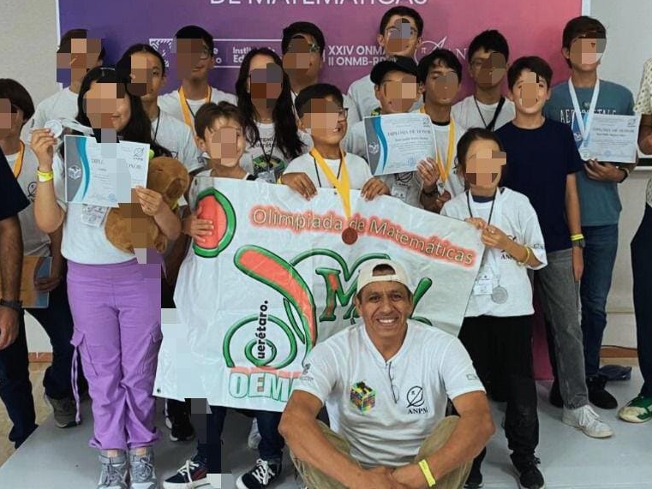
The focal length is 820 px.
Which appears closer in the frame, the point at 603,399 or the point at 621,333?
the point at 603,399

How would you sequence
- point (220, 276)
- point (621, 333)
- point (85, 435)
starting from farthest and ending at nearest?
point (621, 333) > point (85, 435) > point (220, 276)

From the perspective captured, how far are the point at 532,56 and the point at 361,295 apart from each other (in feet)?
5.52

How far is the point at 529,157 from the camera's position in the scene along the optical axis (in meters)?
3.31

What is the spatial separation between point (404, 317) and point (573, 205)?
1253 millimetres

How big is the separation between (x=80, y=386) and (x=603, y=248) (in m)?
2.59

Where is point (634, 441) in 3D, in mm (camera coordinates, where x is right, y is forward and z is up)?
(1323, 3475, -845)

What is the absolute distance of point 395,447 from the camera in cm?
262

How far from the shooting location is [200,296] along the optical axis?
3053 mm

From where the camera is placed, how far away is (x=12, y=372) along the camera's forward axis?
3.49 m

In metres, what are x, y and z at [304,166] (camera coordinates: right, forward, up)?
(-0.08, 3.06, 0.29)

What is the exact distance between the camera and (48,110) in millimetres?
3672

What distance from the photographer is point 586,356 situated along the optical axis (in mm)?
3979

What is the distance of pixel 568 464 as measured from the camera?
3259 millimetres

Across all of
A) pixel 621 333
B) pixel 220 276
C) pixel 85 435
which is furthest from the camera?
pixel 621 333

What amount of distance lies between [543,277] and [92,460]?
2.03 metres

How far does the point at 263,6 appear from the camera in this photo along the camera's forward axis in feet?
13.6

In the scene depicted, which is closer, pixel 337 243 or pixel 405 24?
pixel 337 243

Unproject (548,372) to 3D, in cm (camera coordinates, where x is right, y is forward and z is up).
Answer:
(118, 431, -68)

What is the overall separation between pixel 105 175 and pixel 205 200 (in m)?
0.43

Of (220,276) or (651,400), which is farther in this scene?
(651,400)

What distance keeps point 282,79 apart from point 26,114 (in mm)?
1122

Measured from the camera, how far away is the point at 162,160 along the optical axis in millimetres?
2846
